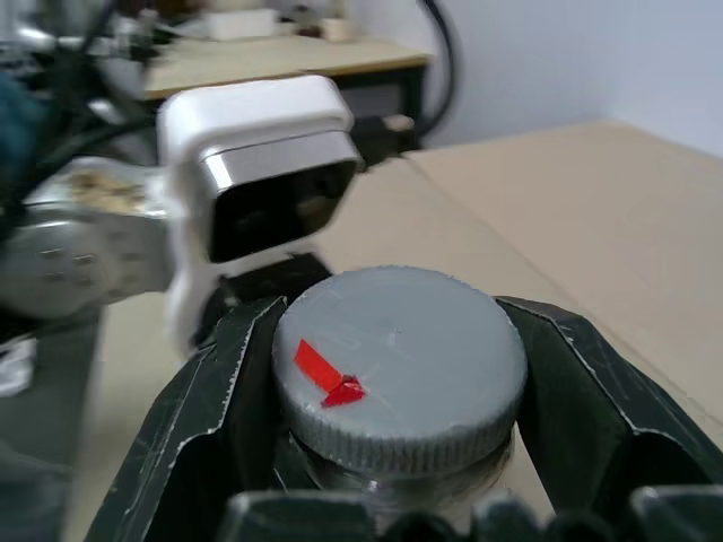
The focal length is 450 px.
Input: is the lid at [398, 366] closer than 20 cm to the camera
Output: Yes.
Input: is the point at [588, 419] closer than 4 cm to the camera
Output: No.
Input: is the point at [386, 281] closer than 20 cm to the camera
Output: Yes.
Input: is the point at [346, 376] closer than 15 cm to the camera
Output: Yes.
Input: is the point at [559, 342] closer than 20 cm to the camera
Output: Yes.
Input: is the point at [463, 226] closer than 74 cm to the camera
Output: Yes.
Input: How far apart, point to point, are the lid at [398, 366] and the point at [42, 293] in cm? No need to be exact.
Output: About 18 cm.
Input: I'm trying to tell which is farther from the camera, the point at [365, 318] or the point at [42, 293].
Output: The point at [42, 293].
